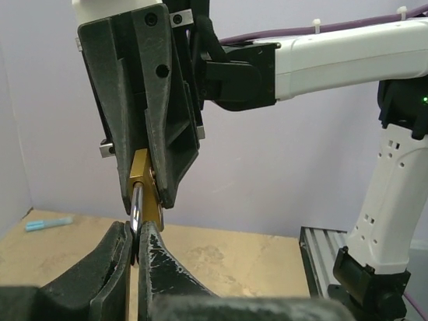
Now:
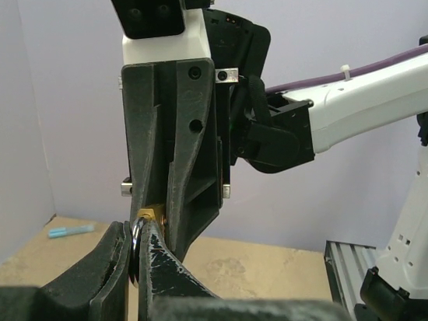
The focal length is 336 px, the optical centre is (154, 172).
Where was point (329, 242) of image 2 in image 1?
[303, 228]
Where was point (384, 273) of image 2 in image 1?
[352, 252]
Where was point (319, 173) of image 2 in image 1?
[292, 160]
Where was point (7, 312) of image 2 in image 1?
on the gripper
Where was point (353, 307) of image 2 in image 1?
[327, 287]
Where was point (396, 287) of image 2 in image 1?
[363, 264]
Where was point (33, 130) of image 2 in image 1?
[8, 121]
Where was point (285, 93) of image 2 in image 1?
moved
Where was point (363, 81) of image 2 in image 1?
moved
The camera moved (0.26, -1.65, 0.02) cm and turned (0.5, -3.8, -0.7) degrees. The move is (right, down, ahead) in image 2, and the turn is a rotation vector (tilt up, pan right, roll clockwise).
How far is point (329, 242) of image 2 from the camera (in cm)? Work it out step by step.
Same point in image 1: (303, 228)
Lens distortion: small
Without the rotation = (303, 228) rotated by (-0.5, 3.8, 0.7) degrees = (330, 235)
Disparity in y = 235 − 242 = -7 px, too small to triangulate
Depth by eye ≈ 77.4 cm
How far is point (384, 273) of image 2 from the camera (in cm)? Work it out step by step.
Same point in image 1: (352, 252)
Lens distortion: small
Without the rotation = (352, 252) rotated by (-0.5, 3.8, 0.7) degrees = (383, 261)
Disparity in y = 261 − 273 = -12 px
Pixels from centre = 261 − 172 = 89 px
Depth = (focal length × move down − pixels from centre × move ahead) ÷ disparity = (336 × (-1.65) − 89 × 0.02) ÷ (-12) = (-554.4 − 1.78) ÷ (-12) = -556.18 ÷ (-12) = 46.3 cm
